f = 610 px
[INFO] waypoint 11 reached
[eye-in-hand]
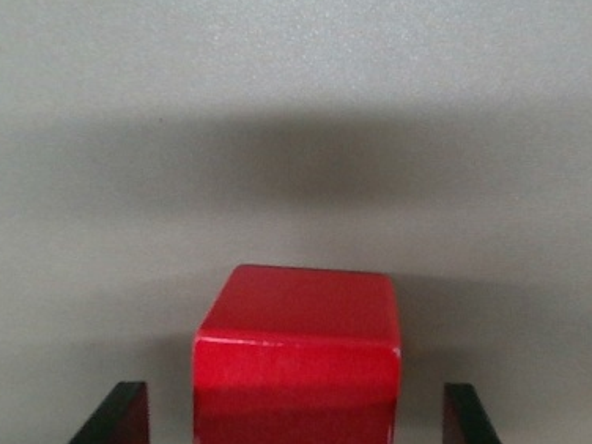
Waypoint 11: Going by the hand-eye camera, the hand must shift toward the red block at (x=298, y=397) up.
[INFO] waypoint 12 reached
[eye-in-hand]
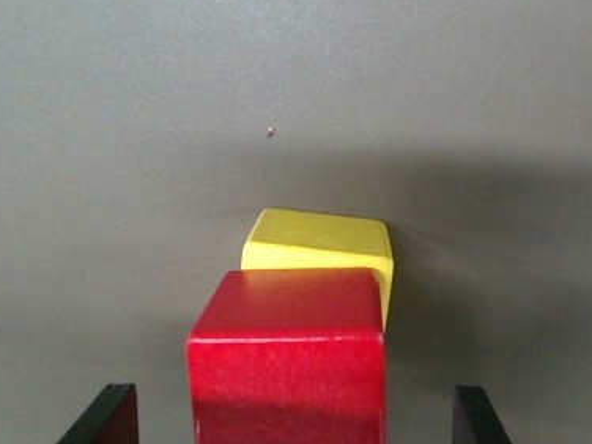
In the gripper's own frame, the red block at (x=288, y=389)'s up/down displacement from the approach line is 1 cm up.
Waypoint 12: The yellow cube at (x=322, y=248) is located 6 cm from the end effector's fingertips.
